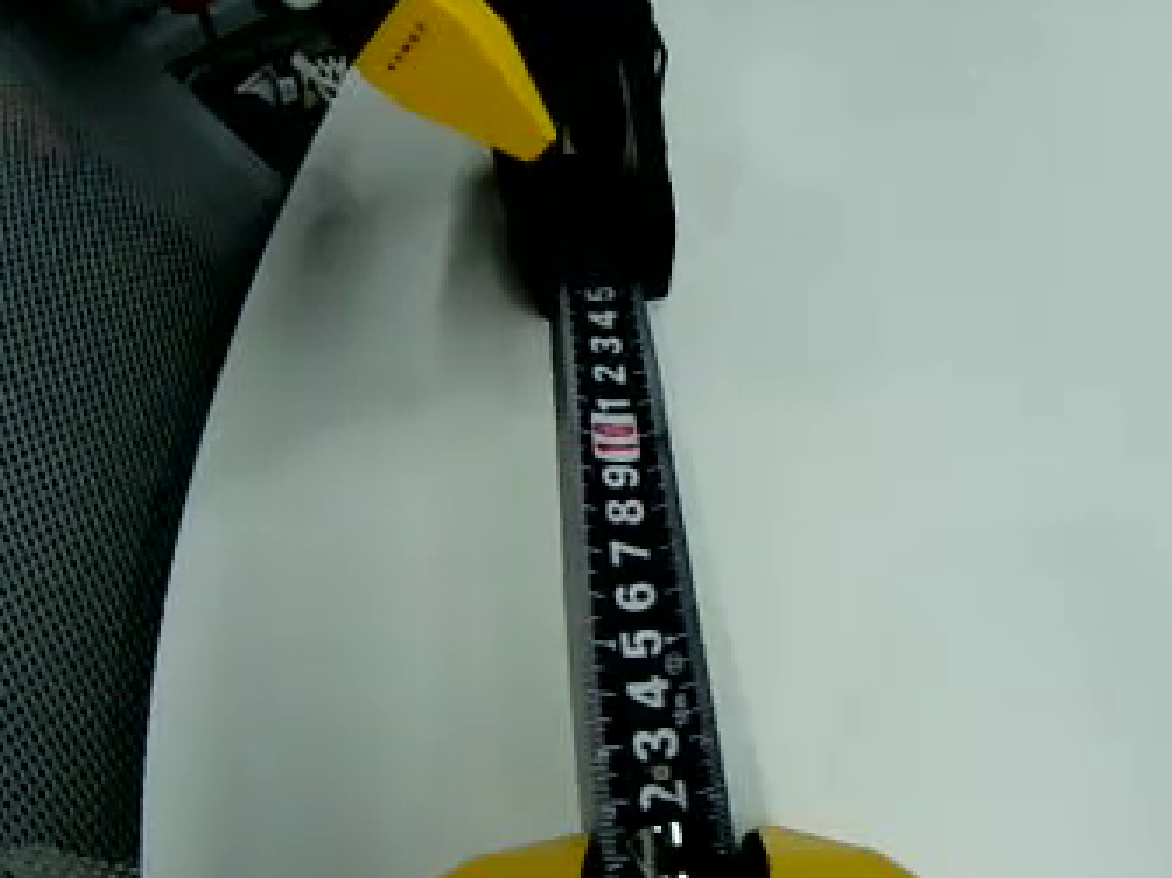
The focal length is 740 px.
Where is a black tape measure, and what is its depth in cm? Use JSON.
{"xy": [662, 830], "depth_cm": 11.0}
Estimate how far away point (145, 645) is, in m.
0.176
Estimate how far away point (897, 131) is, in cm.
24.3
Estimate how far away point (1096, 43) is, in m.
0.296
